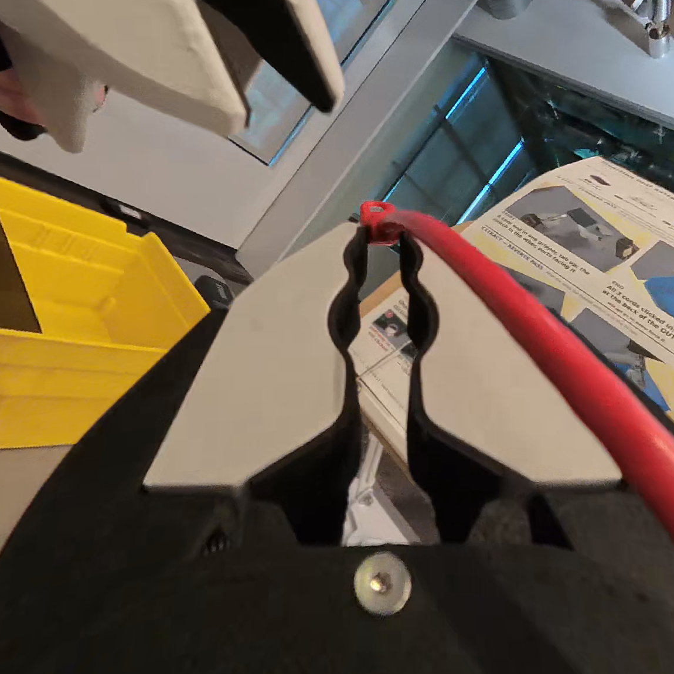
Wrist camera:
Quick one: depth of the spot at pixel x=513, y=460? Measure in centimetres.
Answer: Approx. 6.8 cm.
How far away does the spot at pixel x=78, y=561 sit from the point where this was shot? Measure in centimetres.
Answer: Approx. 6.6 cm.
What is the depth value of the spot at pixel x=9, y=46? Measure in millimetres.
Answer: Approx. 104 mm.
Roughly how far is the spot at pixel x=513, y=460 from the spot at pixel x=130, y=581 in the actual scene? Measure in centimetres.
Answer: Approx. 4.9 cm.
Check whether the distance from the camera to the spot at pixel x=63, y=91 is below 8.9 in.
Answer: Yes.
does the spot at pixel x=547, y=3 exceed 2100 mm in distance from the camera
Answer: Yes.
